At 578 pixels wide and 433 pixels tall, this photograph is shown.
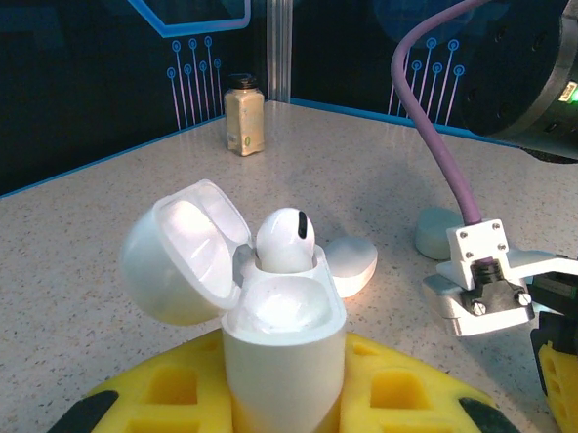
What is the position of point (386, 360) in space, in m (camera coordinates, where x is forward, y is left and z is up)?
(0.072, -0.018, -0.027)

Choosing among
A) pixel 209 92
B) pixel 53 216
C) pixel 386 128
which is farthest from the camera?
pixel 209 92

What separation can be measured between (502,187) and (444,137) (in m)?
0.180

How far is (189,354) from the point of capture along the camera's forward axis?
0.237 ft

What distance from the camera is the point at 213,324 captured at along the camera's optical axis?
0.894ft

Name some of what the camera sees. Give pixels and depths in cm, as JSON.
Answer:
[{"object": "seated earbud", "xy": [284, 238], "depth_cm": 8.9}, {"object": "white charging case", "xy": [282, 342], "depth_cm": 5.5}, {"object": "spare white case", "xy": [352, 265], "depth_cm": 29.3}]

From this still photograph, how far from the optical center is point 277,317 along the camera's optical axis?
62mm

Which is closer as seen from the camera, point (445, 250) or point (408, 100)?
point (408, 100)

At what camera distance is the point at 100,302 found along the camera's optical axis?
0.288 metres

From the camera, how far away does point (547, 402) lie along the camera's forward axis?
22.2 cm

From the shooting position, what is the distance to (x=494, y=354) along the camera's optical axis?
0.835 ft

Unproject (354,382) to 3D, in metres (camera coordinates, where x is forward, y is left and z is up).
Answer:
(0.065, -0.011, -0.028)

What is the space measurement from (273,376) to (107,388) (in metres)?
0.028

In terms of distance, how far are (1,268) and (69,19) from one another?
0.329m

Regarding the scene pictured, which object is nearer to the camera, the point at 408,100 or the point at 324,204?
the point at 408,100

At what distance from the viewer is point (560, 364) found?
0.197 m

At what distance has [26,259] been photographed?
1.083ft

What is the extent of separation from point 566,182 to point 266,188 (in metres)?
0.380
